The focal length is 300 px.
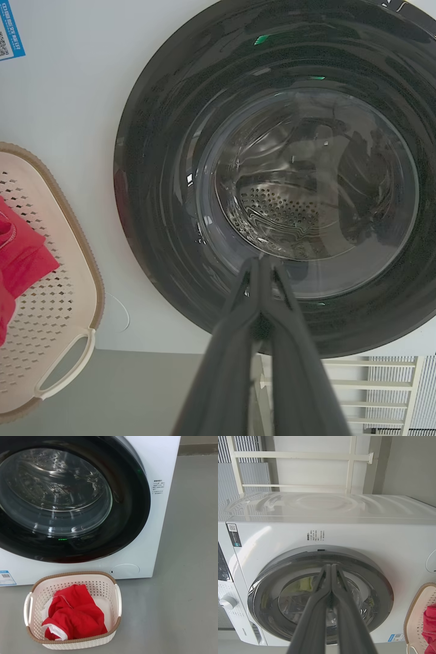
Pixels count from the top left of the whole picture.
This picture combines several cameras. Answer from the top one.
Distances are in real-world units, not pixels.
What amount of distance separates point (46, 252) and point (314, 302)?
36.8 cm

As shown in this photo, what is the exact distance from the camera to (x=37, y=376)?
1.297 ft

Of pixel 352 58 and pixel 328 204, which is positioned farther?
pixel 328 204

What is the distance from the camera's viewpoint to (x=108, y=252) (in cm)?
48.7

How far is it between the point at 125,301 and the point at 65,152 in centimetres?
25.4

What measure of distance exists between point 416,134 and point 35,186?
18.08 inches

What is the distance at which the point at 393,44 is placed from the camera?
0.245 metres

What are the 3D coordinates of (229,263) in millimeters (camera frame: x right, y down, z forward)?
(18, 68, 445)

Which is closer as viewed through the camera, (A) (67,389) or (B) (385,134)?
(B) (385,134)

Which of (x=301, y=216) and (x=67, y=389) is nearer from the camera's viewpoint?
(x=301, y=216)

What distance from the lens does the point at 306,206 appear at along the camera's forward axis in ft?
1.337

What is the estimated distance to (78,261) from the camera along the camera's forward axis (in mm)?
463

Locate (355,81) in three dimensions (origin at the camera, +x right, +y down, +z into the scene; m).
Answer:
(0.142, -0.144, 0.285)

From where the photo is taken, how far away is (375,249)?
0.368m

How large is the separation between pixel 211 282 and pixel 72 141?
261 millimetres

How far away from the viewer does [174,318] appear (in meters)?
0.521

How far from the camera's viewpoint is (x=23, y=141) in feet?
1.426
